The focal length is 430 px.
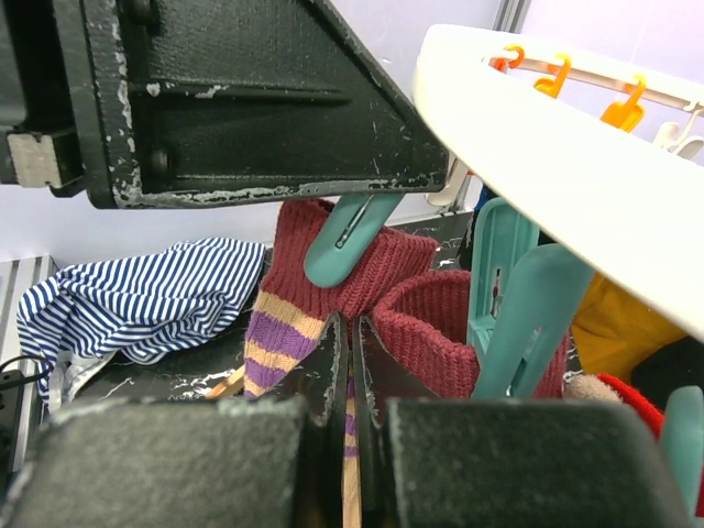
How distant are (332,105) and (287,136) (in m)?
0.014

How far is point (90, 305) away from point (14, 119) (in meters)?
0.530

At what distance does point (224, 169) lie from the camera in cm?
10.1

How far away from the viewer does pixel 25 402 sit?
1.595 ft

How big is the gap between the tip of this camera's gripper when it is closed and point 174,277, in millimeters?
471

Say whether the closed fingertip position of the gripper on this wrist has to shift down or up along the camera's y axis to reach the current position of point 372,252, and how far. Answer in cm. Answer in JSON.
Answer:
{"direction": "up", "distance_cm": 2.4}

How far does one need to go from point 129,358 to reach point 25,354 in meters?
0.115

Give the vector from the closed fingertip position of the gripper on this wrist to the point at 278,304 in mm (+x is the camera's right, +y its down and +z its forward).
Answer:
(-26, -7, 4)

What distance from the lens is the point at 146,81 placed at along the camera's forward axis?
8.5 cm

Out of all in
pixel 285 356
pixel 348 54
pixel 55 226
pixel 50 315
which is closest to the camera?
pixel 348 54

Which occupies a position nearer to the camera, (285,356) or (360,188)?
(360,188)

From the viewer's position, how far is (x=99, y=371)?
538mm

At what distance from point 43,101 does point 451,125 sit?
78 mm

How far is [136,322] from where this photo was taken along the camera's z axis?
0.526 m

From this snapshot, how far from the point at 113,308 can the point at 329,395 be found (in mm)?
525

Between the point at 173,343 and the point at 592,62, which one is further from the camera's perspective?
the point at 173,343

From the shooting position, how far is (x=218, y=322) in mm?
574

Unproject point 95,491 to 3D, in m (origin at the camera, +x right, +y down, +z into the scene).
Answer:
(-0.018, 0.016, 0.030)

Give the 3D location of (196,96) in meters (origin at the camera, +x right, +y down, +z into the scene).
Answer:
(-0.034, -0.036, 0.090)

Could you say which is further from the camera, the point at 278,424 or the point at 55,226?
the point at 55,226

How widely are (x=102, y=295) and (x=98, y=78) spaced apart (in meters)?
0.508

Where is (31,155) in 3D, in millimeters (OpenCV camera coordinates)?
(-58, -20, 76)

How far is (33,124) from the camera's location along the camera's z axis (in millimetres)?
77

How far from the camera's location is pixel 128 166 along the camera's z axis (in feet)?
0.282

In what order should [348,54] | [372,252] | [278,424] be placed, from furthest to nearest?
[372,252] > [348,54] > [278,424]

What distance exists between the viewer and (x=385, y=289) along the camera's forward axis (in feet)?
0.455

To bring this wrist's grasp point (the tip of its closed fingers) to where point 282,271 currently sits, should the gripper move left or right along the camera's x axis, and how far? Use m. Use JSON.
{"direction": "left", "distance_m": 0.024}
